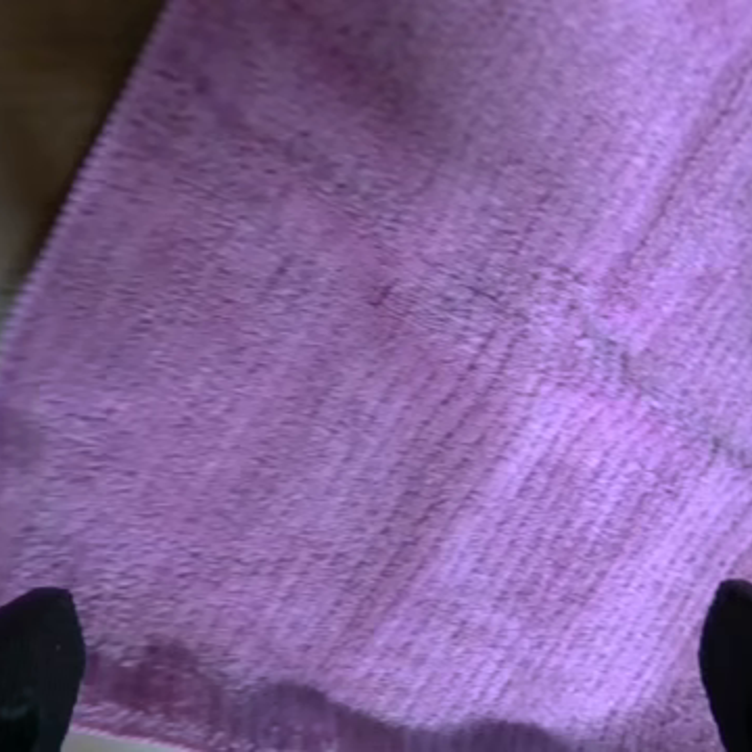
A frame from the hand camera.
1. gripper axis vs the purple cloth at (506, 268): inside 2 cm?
no
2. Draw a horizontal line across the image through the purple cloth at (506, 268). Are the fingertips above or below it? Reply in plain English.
The fingertips appear below the purple cloth at (506, 268) in the image.
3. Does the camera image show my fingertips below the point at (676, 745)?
No.
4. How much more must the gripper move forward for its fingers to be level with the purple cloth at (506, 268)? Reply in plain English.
Along the tool axis, the purple cloth at (506, 268) sits beyond the tool tip by 117 mm.
